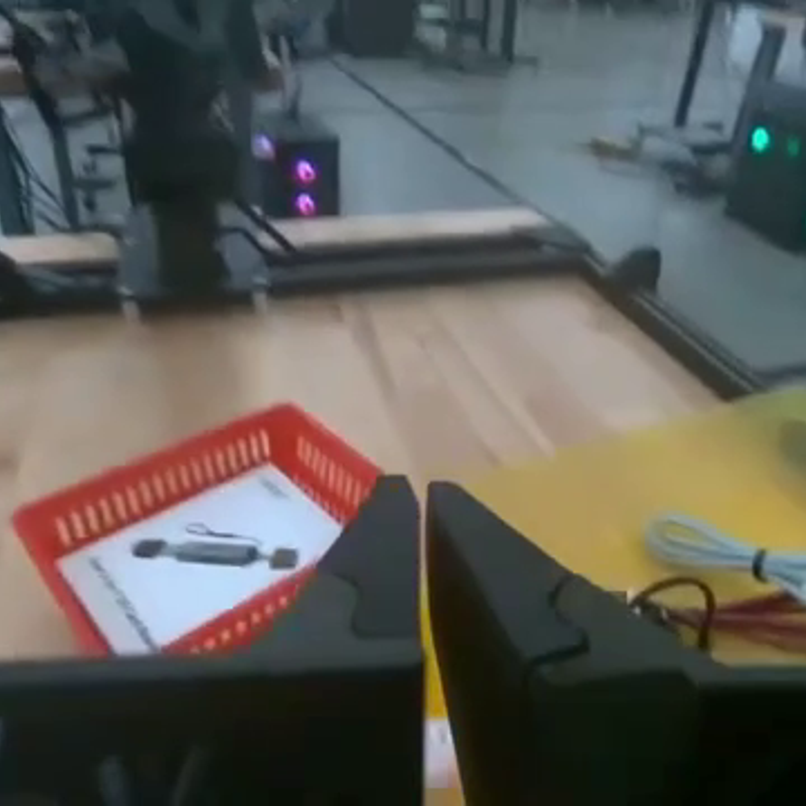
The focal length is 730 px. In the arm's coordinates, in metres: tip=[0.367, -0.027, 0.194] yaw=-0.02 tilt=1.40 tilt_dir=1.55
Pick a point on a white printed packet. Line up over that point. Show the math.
White printed packet: at (198, 556)
Going straight down, the gripper lands: below the image
Gap right in the image: about -0.091 m
Gap up in the image: about 0.173 m
Image right, in the arm's axes = (cos(yaw), sin(yaw)) = (cos(-0.02), sin(-0.02)) = (1.000, -0.020)
Image up, in the arm's axes = (-sin(yaw), cos(yaw)) = (0.020, 1.000)
Move = gap right * image right + gap up * image up = -0.091 * (1.000, -0.020) + 0.173 * (0.020, 1.000) = (-0.088, 0.175) m
New position = tip + move = (0.367, -0.027) + (-0.088, 0.175) = (0.279, 0.148) m
Length of the move = sqrt((-0.088)^2 + 0.175^2) = 0.196 m
Lined up before the move (within 0.02 m)? 0.196 >= 0.02, so no
